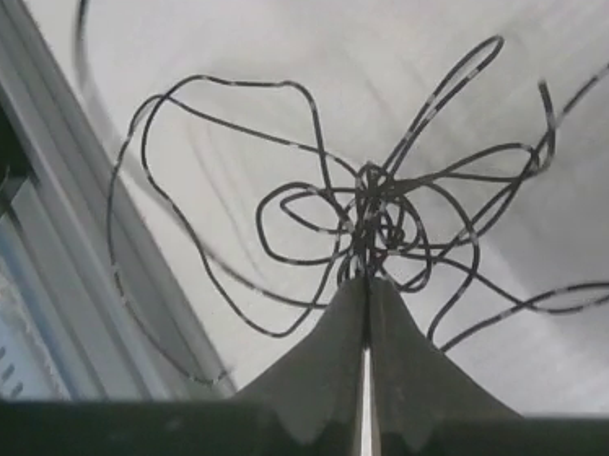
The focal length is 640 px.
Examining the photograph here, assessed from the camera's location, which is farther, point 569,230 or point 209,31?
point 209,31

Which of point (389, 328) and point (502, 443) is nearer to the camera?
point (502, 443)

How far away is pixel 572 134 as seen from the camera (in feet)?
0.518

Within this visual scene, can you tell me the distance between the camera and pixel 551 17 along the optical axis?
157mm

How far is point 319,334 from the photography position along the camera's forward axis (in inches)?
4.30

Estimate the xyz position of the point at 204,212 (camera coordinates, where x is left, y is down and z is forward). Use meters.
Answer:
(0.037, -0.006, 0.247)

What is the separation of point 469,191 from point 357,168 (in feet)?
0.127

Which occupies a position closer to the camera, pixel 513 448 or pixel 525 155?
pixel 513 448

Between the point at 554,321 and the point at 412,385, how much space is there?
0.320 feet

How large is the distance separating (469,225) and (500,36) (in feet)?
0.173

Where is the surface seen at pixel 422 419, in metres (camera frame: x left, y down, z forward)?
(-0.014, 0.023, 0.074)

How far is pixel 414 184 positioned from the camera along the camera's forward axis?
0.189 meters

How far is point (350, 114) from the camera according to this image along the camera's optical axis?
0.655 ft

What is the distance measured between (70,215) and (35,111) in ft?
0.172

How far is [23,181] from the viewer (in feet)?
1.055

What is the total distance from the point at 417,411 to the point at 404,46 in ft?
0.436

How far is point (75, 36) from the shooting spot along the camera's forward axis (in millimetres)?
283

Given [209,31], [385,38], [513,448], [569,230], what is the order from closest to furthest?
[513,448] < [569,230] < [385,38] < [209,31]

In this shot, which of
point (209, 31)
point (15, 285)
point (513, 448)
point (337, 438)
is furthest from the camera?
point (15, 285)

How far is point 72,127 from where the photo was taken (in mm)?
293

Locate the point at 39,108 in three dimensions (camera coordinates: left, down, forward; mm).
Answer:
(122, -55, 307)

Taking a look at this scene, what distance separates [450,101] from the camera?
0.584 ft

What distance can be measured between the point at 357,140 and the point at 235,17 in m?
0.066
